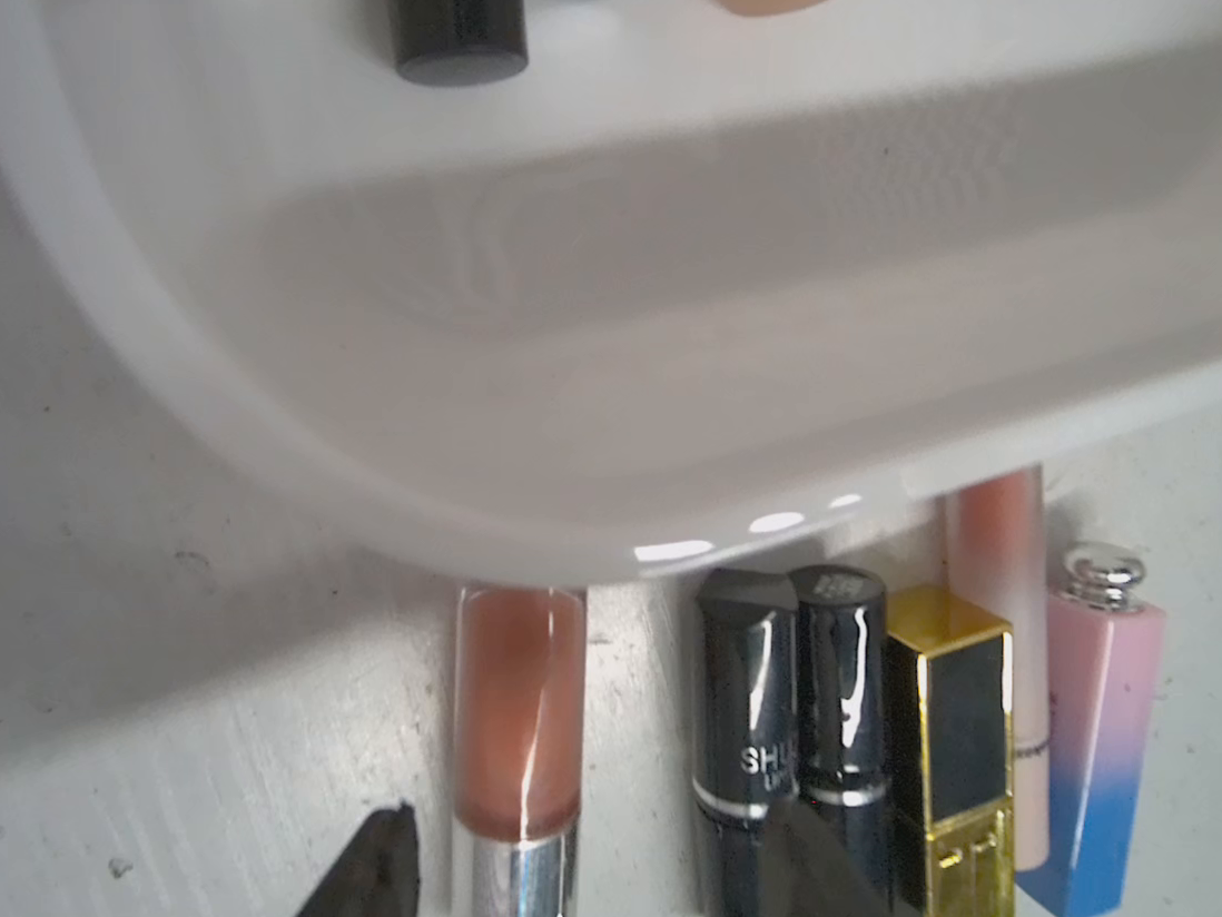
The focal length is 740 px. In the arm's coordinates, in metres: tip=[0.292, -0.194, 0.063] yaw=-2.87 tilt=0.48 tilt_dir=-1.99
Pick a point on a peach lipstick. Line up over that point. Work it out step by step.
Peach lipstick: at (520, 725)
Going straight down, the gripper lands at: (495, 699)
Gap right in the image ≈ 0.004 m
Gap up in the image ≈ -0.004 m
Image right, in the arm's axes = (cos(yaw), sin(yaw)) = (cos(-2.87), sin(-2.87)) = (-0.963, -0.268)
Image up, in the arm's axes = (-sin(yaw), cos(yaw)) = (0.268, -0.963)
Move = gap right × image right + gap up × image up = 0.004 × (-0.963, -0.268) + (-0.004) × (0.268, -0.963) = (-0.005, 0.003) m
Goal = tip + move = (0.292, -0.194) + (-0.005, 0.003) = (0.287, -0.191) m
Length of the move = √((-0.005)² + 0.003²) = 0.006 m
Lined up before the move (within 0.02 m)? 0.006 < 0.02, so yes
